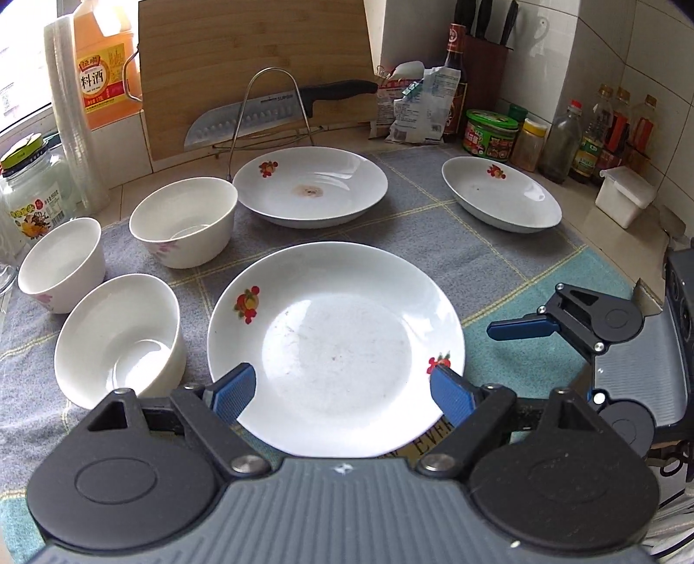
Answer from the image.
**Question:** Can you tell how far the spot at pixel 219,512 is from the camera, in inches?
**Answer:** 1.7

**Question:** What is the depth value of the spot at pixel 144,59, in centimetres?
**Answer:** 28.1

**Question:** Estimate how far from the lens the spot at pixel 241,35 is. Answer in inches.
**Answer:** 13.0

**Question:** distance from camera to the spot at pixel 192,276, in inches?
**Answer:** 11.1

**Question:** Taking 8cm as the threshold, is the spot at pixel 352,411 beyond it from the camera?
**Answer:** yes

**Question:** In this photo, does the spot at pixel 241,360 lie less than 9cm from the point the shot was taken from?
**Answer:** no

